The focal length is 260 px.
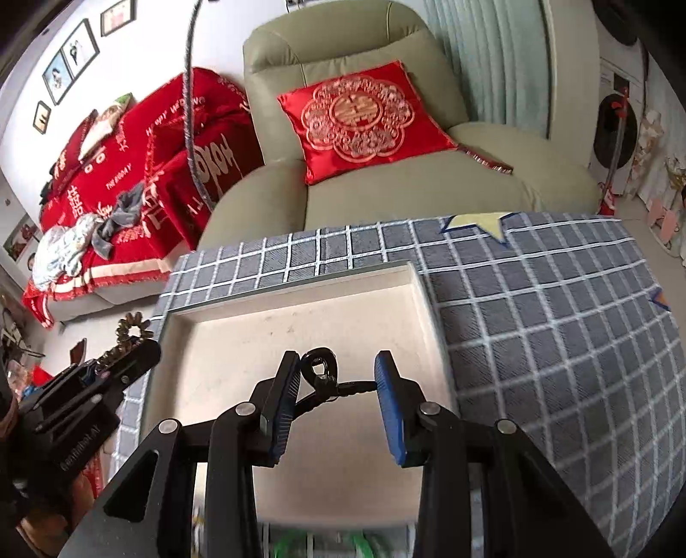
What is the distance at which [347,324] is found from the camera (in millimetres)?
247

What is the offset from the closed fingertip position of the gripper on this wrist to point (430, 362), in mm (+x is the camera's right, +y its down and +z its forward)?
(78, 21, 76)

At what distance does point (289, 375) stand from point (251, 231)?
0.444 metres

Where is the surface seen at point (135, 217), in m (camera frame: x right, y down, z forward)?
(-0.827, -0.312, 0.824)

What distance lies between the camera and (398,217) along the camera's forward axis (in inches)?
18.57

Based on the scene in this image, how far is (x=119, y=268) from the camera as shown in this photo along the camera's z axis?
84.5 cm

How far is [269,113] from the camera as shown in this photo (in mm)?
739

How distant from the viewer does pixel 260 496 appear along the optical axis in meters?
0.166

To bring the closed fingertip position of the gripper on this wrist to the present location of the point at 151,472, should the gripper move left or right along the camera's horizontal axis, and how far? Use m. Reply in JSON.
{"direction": "left", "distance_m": 0.052}

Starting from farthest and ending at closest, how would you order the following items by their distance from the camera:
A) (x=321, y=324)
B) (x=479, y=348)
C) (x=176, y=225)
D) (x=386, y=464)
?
(x=176, y=225) > (x=321, y=324) > (x=479, y=348) > (x=386, y=464)

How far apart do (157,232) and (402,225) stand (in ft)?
2.467

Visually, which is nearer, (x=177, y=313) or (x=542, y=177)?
(x=177, y=313)

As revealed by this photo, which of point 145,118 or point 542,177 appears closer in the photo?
point 542,177

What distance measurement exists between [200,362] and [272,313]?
0.102 meters

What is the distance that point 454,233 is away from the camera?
28.6 centimetres

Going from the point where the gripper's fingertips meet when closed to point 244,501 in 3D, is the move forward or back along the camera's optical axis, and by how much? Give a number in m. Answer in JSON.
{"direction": "back", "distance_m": 0.088}

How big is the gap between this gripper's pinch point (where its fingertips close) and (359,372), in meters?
0.094

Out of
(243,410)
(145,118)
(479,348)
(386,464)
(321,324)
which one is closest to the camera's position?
(243,410)

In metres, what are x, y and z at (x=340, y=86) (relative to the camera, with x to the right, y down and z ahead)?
(0.014, -0.602, 0.599)

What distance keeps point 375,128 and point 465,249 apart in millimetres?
496

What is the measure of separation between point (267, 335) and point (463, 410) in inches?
7.74

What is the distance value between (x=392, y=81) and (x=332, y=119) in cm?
23.8

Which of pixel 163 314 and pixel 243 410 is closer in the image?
pixel 243 410

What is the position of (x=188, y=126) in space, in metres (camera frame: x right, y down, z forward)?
(-0.351, -0.396, 0.465)

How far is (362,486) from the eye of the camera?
15.9 cm

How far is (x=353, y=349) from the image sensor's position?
231 mm

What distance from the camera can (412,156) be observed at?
587 millimetres
